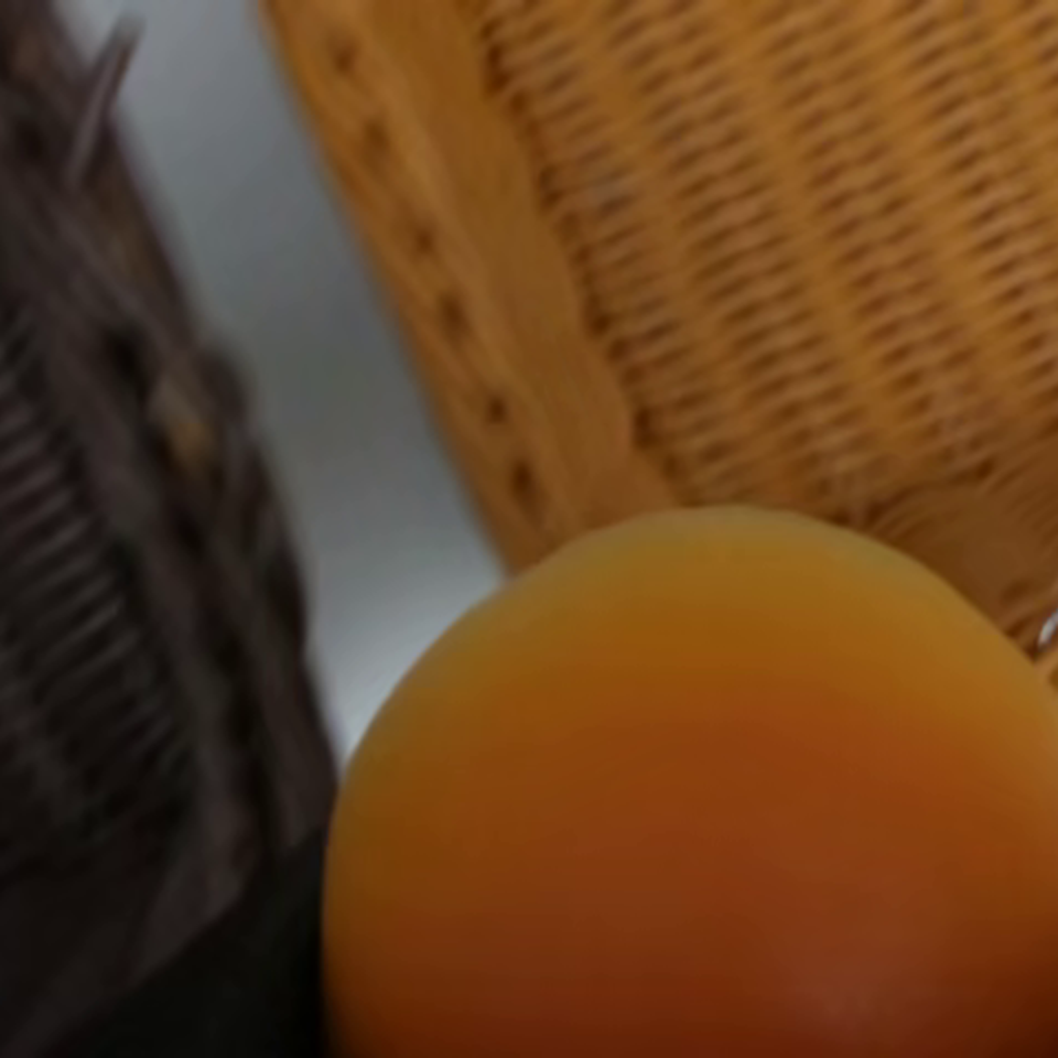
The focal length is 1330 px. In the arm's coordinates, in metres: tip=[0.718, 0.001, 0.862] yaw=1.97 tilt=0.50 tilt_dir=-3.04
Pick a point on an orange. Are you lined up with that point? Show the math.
Orange: at (721, 792)
Going straight down, the gripper lands at: (728, 860)
Gap right in the image ≈ -0.007 m
Gap up in the image ≈ 0.011 m
Image right, in the arm's axes = (cos(yaw), sin(yaw)) = (cos(1.97), sin(1.97)) = (-0.389, 0.921)
Image up, in the arm's axes = (-sin(yaw), cos(yaw)) = (-0.921, -0.389)
Move = gap right × image right + gap up × image up = -0.007 × (-0.389, 0.921) + 0.011 × (-0.921, -0.389) = (-0.007, -0.011) m
Goal = tip + move = (0.718, 0.001) + (-0.007, -0.011) = (0.711, -0.010) m
Distance to move = √((-0.007)² + (-0.011)²) = 0.013 m
Lined up (within 0.02 m)? 0.013 < 0.02, so yes
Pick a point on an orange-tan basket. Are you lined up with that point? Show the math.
Orange-tan basket: at (1001, 287)
Going straight down, the gripper lands at: (728, 860)
Gap right in the image ≈ 0.073 m
Gap up in the image ≈ 0.083 m
Image right, in the arm's axes = (cos(yaw), sin(yaw)) = (cos(1.97), sin(1.97)) = (-0.389, 0.921)
Image up, in the arm's axes = (-sin(yaw), cos(yaw)) = (-0.921, -0.389)
Move = gap right × image right + gap up × image up = 0.073 × (-0.389, 0.921) + 0.083 × (-0.921, -0.389) = (-0.105, 0.035) m
Goal = tip + move = (0.718, 0.001) + (-0.105, 0.035) = (0.613, 0.036) m
Distance to move = √((-0.105)² + 0.035²) = 0.111 m
Lined up (within 0.02 m)? 0.111 ≥ 0.02, so no
